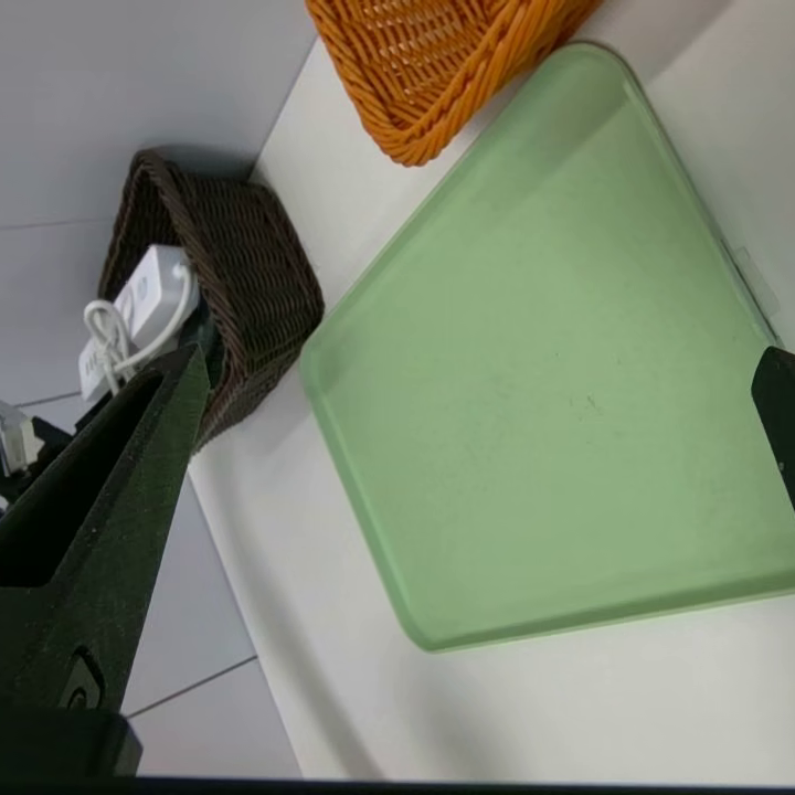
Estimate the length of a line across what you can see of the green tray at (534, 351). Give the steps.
Actual size ≈ 27.3 cm
Edges: (454, 168), (639, 615)
Apparent size = √((639 - 454)² + (615 - 168)²) = 484 px
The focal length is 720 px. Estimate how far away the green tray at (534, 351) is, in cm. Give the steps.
Distance from the camera = focal length · actual size / apparent size = 720 · 27.3 / 484 = 40.6 cm
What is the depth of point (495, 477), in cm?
45.7
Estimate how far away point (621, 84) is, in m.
0.323
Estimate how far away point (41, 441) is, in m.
0.571
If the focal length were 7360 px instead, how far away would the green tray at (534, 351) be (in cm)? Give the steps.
Distance from the camera = focal length · actual size / apparent size = 7360 · 27.3 / 484 = 415.1 cm
